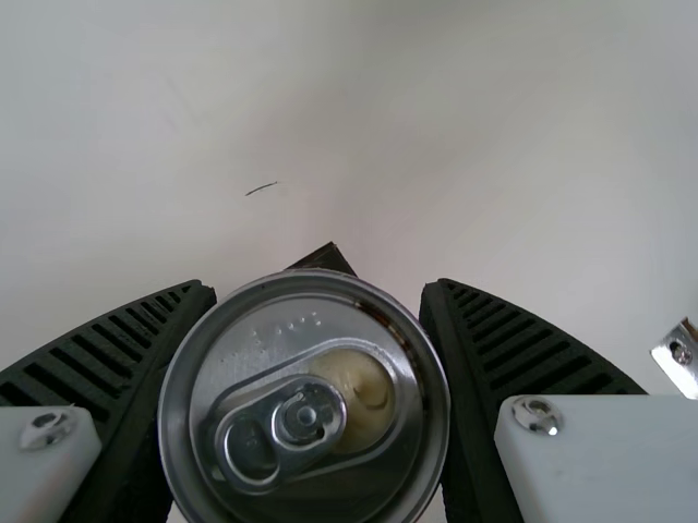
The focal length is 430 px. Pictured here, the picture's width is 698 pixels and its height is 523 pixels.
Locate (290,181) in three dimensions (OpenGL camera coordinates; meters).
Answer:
(-0.039, 0.049, -0.284)

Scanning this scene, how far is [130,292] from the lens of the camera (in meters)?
0.260

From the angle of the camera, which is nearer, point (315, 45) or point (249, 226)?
point (249, 226)

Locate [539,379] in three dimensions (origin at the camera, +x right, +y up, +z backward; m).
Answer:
(0.036, -0.024, -0.081)

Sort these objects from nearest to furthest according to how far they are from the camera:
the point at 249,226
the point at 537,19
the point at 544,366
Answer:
the point at 544,366, the point at 249,226, the point at 537,19

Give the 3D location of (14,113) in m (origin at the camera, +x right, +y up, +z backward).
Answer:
(-0.223, 0.094, -0.281)

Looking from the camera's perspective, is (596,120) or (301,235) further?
(596,120)

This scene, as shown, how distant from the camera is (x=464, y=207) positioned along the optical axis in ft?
0.948

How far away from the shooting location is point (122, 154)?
0.919 feet

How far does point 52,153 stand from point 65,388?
0.851ft

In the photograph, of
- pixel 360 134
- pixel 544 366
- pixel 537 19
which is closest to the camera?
pixel 544 366

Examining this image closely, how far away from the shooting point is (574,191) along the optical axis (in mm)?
298

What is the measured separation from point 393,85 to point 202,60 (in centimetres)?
13.7

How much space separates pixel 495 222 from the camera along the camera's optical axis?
28.8 centimetres

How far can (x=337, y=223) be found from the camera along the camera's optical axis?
28.0 centimetres

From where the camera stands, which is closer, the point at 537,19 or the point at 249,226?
the point at 249,226

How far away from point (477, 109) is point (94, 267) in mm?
279

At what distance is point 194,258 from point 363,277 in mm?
107

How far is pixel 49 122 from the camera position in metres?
0.281

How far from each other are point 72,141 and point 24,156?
1.21 inches

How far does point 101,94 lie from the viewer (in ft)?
0.948

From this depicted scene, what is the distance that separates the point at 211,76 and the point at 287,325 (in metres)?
0.261

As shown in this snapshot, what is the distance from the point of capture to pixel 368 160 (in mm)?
292
